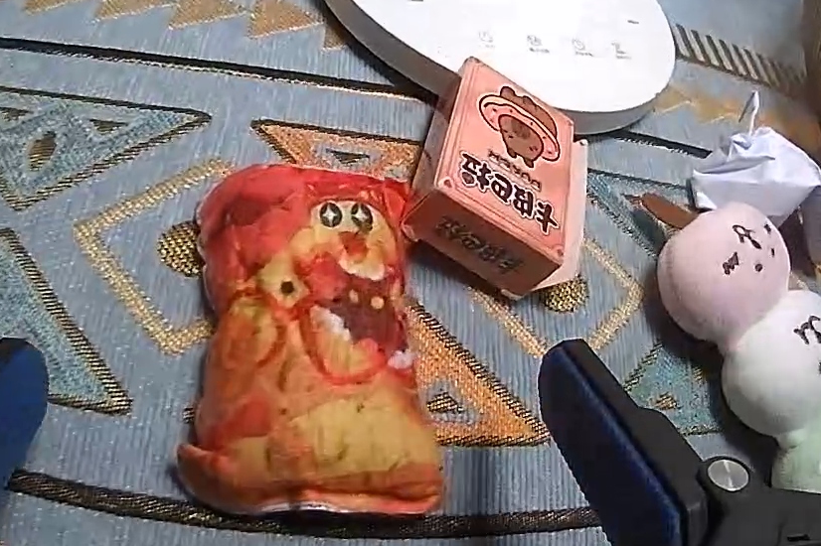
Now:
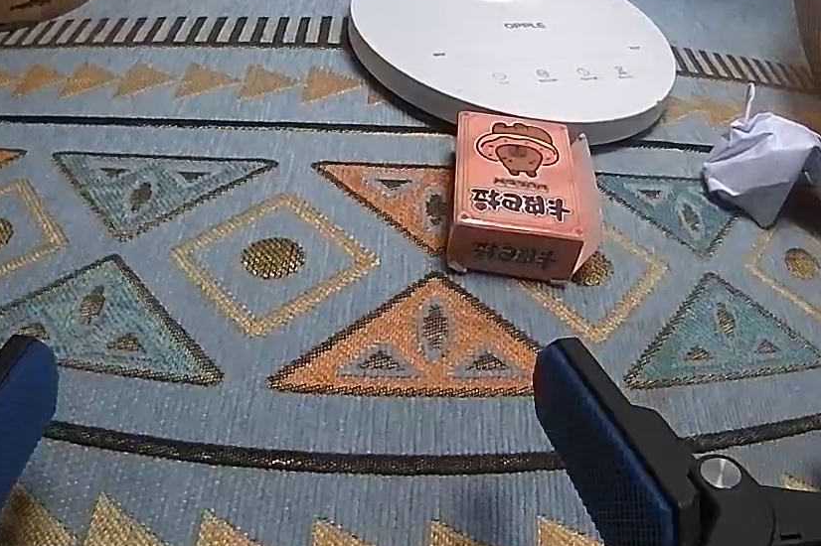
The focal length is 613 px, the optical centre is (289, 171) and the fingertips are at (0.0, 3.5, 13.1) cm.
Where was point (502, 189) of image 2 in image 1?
[495, 167]
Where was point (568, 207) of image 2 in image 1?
[555, 218]
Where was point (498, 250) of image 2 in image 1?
[477, 243]
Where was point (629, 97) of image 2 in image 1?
[629, 87]
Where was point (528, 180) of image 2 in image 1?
[523, 167]
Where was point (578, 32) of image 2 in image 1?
out of view
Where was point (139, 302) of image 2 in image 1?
[34, 296]
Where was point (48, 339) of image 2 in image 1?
out of view
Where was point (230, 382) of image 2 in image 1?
[140, 412]
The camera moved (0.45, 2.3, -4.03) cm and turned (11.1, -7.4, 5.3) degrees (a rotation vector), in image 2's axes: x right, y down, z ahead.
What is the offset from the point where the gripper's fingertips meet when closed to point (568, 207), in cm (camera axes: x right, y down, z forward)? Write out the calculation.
In image 1: (555, 218)
Lens distortion: large, but it mostly cancels out here
With the camera's turn undone = (555, 218) rotated by (-11.1, 7.4, -5.3) degrees = (675, 317)
Parallax in y = 317 − 207 = 110 px
Pixels from centre = 317 − 171 = 146 px
Depth = (focal length × move down − pixels from centre × move ahead) / parallax = (613 × 2.3 − 146 × (-4.03)) / 110 = (1409.9 − (-588.38)) / 110 = 1998.28 / 110 = 18.2 cm
Right of the camera ≈ 8.9 cm
Down from the camera ≈ 1.2 cm
From the fingertips = (right, down, depth) − fingertips = (8.9, 1.2, 18.2) − (0.0, 3.5, 13.1) = (8.9, -2.3, 5.1) cm
Would the fingertips close on that exact spot? no
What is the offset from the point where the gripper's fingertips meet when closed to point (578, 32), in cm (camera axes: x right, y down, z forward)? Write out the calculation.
In image 1: out of view, so can't triangulate
Depth ≈ 26.0 cm
Right of the camera ≈ 13.6 cm
Down from the camera ≈ -6.5 cm
From the fingertips = (right, down, depth) − fingertips = (13.6, -6.5, 26.0) − (0.0, 3.5, 13.1) = (13.6, -10.0, 12.9) cm
Would the fingertips close on that exact spot? no
